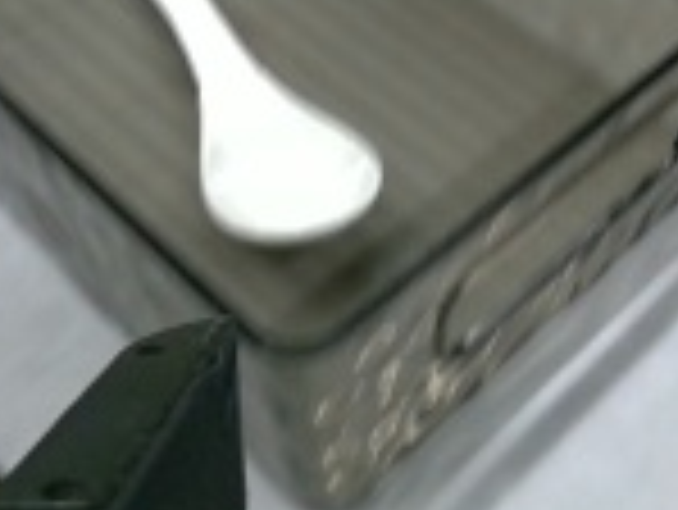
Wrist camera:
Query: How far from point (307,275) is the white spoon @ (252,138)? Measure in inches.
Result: 1.5 in
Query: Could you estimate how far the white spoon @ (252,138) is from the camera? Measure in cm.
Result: 25.9 cm
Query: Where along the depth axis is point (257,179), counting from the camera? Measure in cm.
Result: 24.7 cm
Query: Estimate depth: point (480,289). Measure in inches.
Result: 7.4 in
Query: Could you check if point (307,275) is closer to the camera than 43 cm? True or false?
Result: true
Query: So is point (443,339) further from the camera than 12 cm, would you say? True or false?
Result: true
